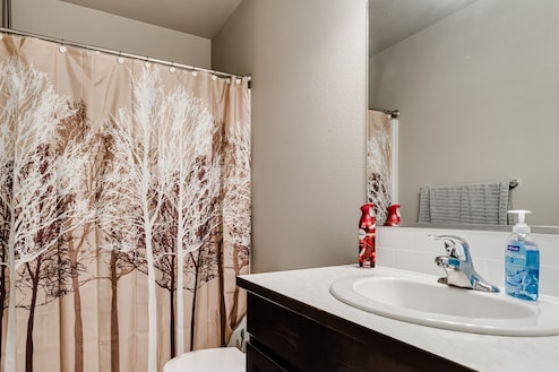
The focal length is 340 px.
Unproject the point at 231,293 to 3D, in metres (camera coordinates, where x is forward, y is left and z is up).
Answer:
(2.00, 0.30, -0.66)

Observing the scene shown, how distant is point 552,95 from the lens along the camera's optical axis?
90 cm

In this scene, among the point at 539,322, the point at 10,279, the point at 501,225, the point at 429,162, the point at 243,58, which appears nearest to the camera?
the point at 539,322

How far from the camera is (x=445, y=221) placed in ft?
3.59

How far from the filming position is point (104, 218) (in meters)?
1.66

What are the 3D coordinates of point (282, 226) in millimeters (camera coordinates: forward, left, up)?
(1778, -10, -218)

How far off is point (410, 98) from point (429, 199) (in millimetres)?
362

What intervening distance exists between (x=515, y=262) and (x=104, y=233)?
168cm

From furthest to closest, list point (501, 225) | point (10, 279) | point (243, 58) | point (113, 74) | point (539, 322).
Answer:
point (243, 58), point (113, 74), point (10, 279), point (501, 225), point (539, 322)

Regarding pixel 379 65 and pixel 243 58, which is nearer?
pixel 379 65

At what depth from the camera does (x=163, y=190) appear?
181 centimetres

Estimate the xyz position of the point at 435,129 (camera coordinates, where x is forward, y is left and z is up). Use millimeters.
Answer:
(1161, -505, 182)

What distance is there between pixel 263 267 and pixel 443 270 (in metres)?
1.09

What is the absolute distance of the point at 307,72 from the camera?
5.32ft

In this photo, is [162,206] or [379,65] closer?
[379,65]

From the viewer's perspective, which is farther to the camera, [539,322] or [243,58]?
[243,58]

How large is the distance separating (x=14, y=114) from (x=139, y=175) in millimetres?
611

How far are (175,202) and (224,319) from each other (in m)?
0.76

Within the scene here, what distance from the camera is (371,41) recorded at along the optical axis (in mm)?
1326

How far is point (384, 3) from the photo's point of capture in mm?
1288

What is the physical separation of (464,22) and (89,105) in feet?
5.34

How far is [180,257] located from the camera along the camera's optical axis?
6.05ft

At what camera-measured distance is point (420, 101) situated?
1.21 meters
